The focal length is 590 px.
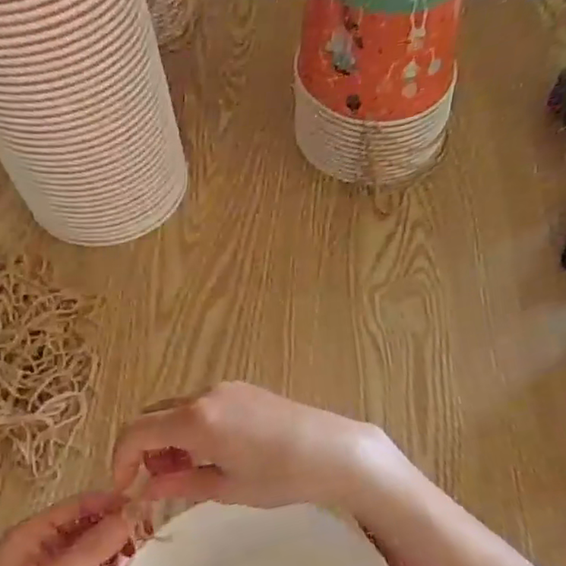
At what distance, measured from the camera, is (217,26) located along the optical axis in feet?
2.570

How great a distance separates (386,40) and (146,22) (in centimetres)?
20.2

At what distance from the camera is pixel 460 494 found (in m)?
0.457

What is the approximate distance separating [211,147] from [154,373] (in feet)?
0.901

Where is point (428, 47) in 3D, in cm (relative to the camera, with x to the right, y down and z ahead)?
(12.4, -20.1, 50.3)

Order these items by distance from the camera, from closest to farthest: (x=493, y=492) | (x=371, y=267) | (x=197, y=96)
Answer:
(x=493, y=492), (x=371, y=267), (x=197, y=96)

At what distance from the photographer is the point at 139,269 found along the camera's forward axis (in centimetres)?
57.4

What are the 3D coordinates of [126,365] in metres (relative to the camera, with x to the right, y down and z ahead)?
(-0.136, 0.072, 0.522)

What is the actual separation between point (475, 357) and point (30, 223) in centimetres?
45.3

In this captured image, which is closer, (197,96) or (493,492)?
(493,492)

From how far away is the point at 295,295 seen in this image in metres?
0.559

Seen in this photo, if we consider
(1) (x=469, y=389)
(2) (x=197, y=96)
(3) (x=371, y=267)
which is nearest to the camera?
(1) (x=469, y=389)

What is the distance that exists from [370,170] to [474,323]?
0.188m

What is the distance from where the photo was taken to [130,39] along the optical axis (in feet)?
1.664

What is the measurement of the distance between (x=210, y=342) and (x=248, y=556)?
0.604ft

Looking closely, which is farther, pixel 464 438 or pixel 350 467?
pixel 464 438

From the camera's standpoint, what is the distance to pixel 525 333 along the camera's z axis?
524 mm

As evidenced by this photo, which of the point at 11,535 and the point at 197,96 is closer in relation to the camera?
the point at 11,535

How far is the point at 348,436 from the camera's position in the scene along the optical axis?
30.5cm

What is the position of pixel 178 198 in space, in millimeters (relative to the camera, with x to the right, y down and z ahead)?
(-107, -87, 615)

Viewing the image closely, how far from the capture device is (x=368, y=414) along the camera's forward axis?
500 mm

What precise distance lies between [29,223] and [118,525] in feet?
1.247

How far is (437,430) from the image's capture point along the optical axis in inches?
19.18
